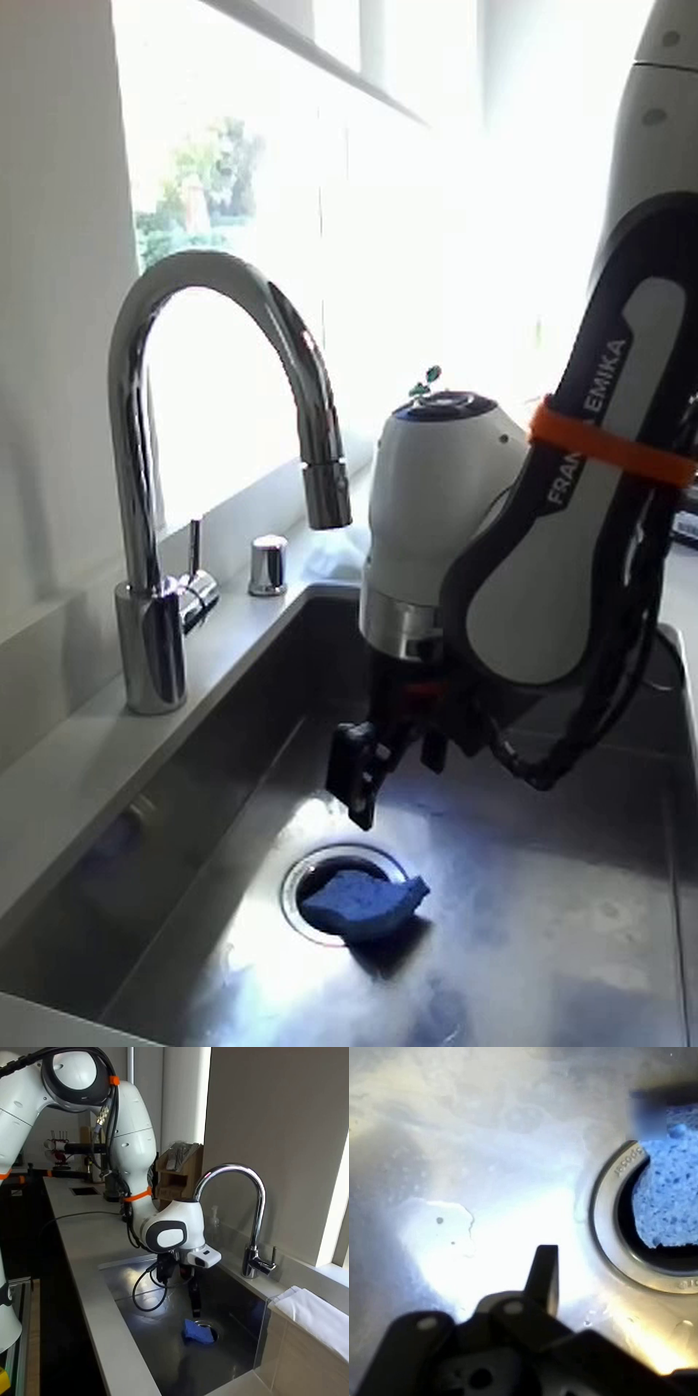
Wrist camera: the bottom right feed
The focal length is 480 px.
Work out how far the spot at pixel x=641, y=1342 is from the camera's viewpoint.
(A) 8.9 in (B) 6.2 in (C) 12.9 in (D) 4.3 in
=> C
Is the gap between the camera and the spot at pixel x=565, y=1260 smaller than 20 in?
(A) Yes (B) No
=> A
Tell me the distance from the viewpoint to the spot at pixel x=576, y=1357.
(A) 30.3 in (B) 14.8 in (C) 7.2 in (D) 3.5 in
=> D
How much extra depth does the spot at pixel x=684, y=1104 have over the spot at pixel x=462, y=1324?
(A) 2.1 in (B) 1.4 in (C) 3.2 in (D) 4.7 in
=> D
camera to the spot at pixel x=392, y=1389 distance pls
(A) 1.8 in (B) 7.5 in (C) 3.6 in (D) 0.9 in
=> C
From the camera, how far is the spot at pixel x=579, y=1369?
(A) 3.4 in (B) 7.2 in (C) 32.5 in (D) 15.3 in
=> A
